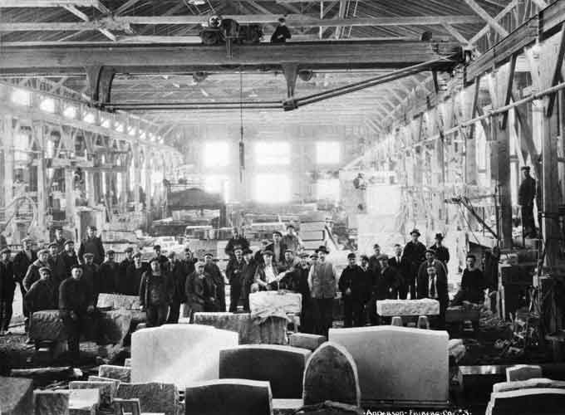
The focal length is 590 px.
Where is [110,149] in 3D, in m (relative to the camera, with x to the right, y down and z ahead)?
(-7.00, -2.36, 24.27)

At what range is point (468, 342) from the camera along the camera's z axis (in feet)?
33.8

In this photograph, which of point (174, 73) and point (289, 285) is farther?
point (289, 285)

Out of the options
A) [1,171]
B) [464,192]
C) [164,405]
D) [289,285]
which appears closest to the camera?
[164,405]

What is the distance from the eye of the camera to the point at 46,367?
9.45 m

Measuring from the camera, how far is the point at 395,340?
20.4 ft

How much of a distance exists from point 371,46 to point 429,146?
13433mm

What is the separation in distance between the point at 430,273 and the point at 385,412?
5232 mm

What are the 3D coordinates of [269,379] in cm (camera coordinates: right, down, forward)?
(-14, 182, 630)

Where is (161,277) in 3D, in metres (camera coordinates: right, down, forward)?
(-2.11, 1.23, 10.41)

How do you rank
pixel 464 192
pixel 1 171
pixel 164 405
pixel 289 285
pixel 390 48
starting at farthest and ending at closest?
pixel 1 171
pixel 464 192
pixel 289 285
pixel 390 48
pixel 164 405

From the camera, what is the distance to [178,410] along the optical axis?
628 centimetres

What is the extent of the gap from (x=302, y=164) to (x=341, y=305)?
29.9 metres

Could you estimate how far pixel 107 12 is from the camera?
14.5 metres

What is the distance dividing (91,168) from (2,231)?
452cm

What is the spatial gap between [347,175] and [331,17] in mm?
11277

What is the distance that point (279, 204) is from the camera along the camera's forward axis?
2878 centimetres

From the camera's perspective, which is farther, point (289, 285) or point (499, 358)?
point (289, 285)

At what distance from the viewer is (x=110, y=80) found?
8.77 metres

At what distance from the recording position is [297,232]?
21031 millimetres

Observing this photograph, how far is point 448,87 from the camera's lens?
16.8 m

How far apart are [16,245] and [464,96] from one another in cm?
1206
